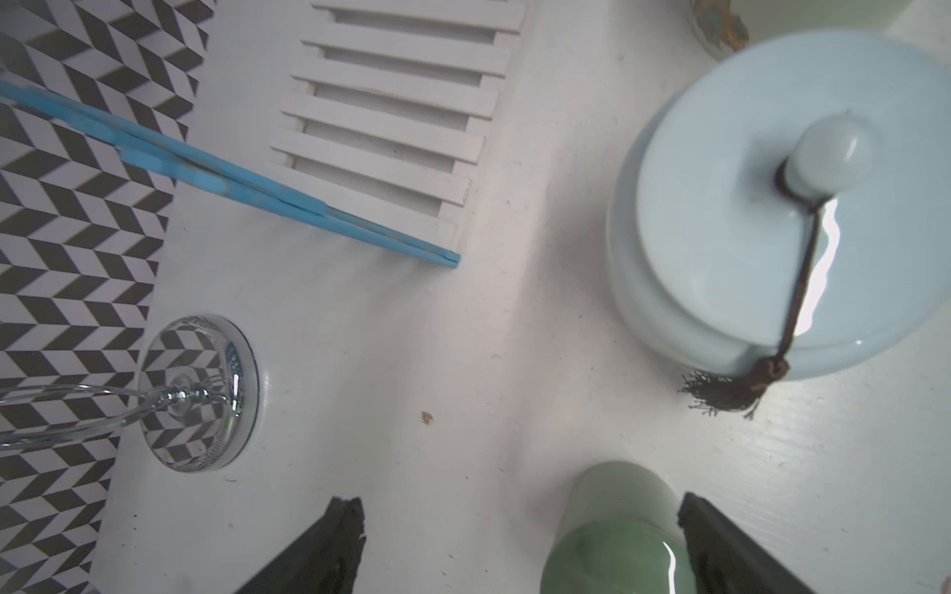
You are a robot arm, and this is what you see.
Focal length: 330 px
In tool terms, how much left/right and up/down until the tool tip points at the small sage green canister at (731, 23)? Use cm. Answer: 13.5 cm to the right, then 14.7 cm up
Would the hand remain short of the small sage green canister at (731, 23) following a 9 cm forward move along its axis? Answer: Yes
